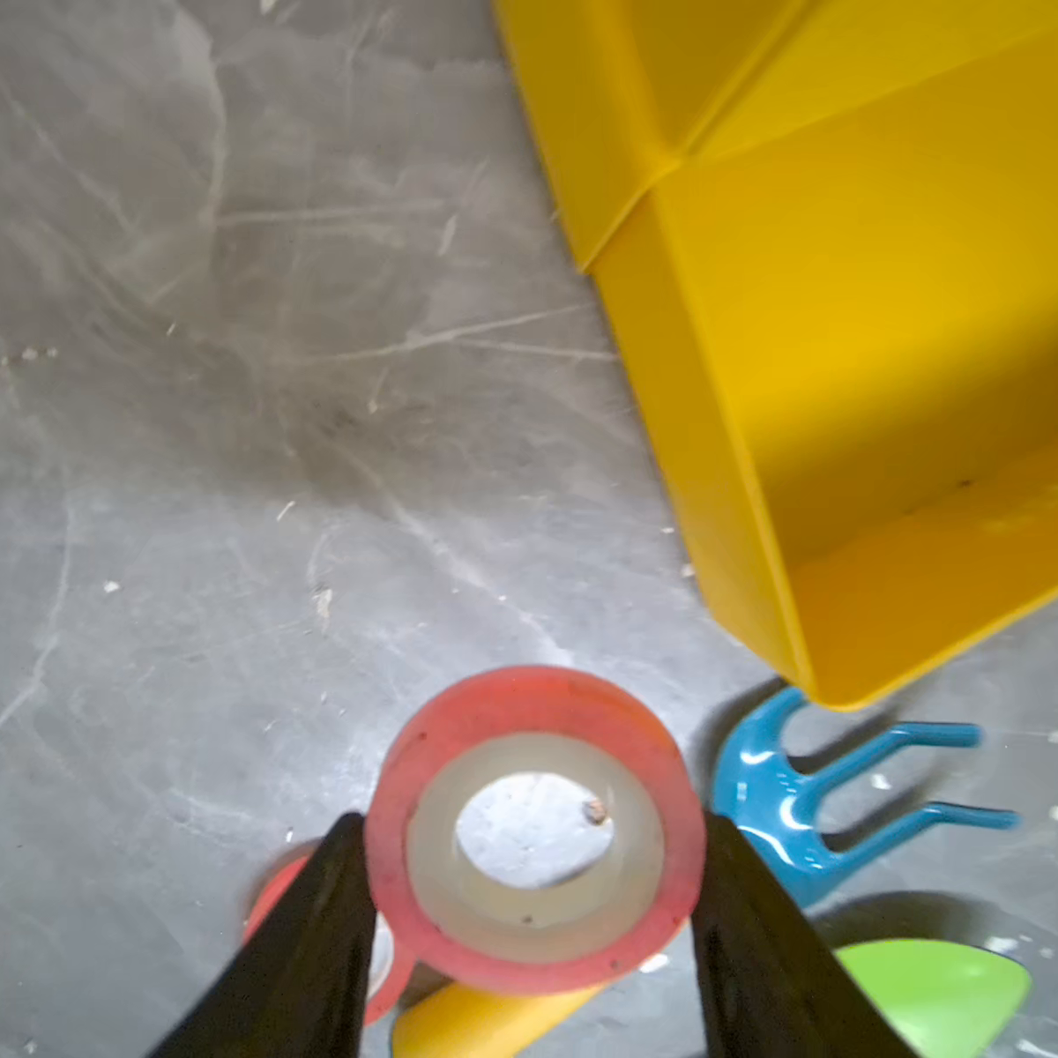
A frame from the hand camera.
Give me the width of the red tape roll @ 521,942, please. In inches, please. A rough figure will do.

Around 2 inches.

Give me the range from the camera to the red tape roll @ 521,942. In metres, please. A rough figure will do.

Around 0.09 metres.

